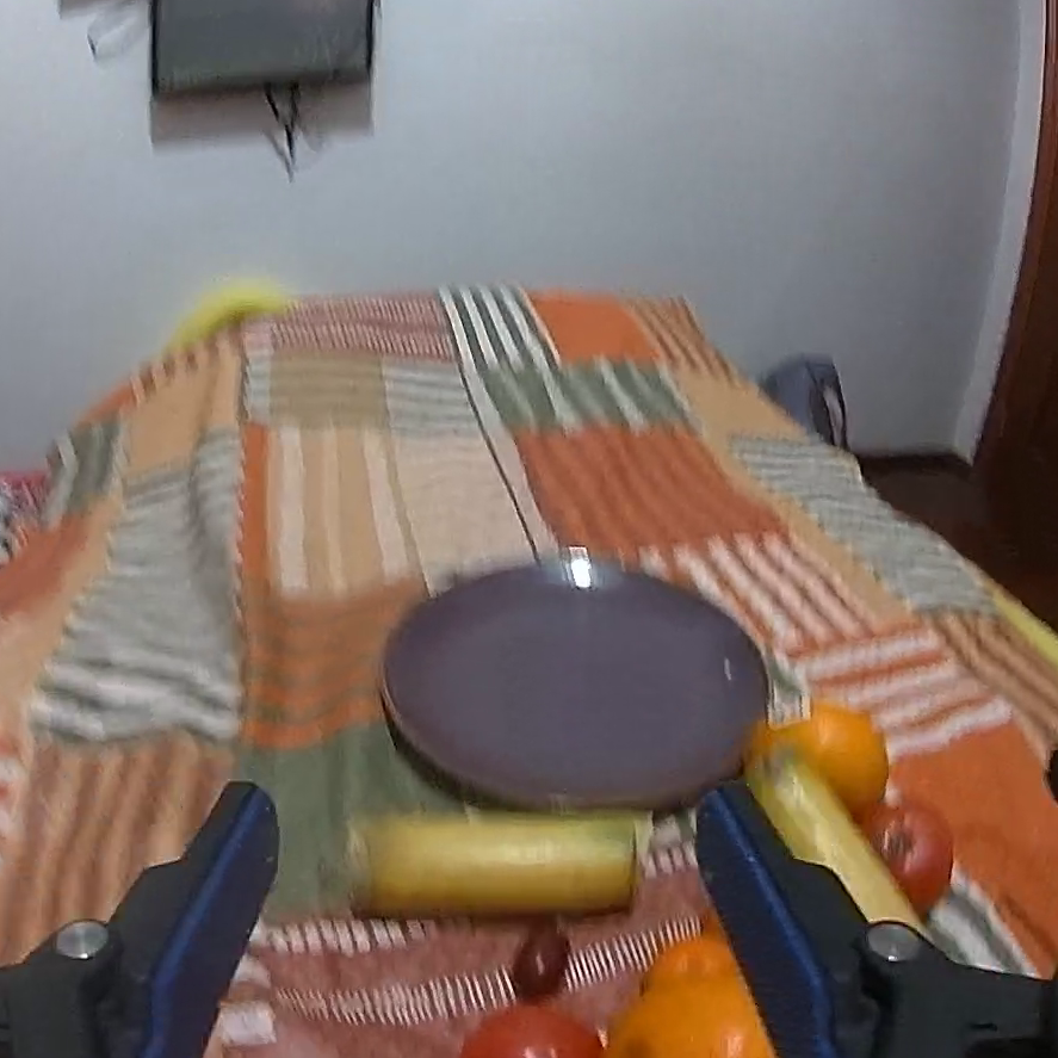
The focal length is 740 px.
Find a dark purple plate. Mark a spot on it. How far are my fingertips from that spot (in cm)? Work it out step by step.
Where the fingertips would meet: at (489, 794), depth ≈ 13.1 cm
Dark purple plate: at (570, 681), depth ≈ 38.9 cm
Forward = object depth - fingertip depth = 38.9 - 13.1 = 25.8 cm
Right of the fingertips ≈ 4.3 cm
Down from the fingertips ≈ 0.7 cm
Straight-line distance = √(forward² + right² + down²) = √(25.8² + 4.3² + 0.7²) = 26.2 cm
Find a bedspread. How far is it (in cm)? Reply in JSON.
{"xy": [285, 482], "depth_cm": 52.3}
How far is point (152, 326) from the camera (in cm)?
124.3
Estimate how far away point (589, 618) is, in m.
0.43
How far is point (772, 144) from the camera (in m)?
1.33
